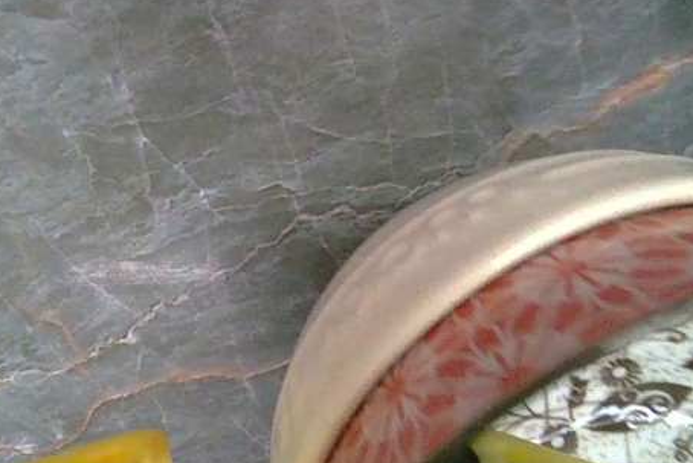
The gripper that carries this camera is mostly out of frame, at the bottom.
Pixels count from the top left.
Alignment to the outer bowl at [451, 246], two components please: lateral and vertical. Give it in millimeters. Roughly is fine. Write numbers in words. Twenty millimetres to the right / thirty-three millimetres up
In gripper-forward terms, how far away is the outer bowl at [451, 246] from the tips? Give it in millimeters. Roughly is fine. Write numbers in words. Eight millimetres
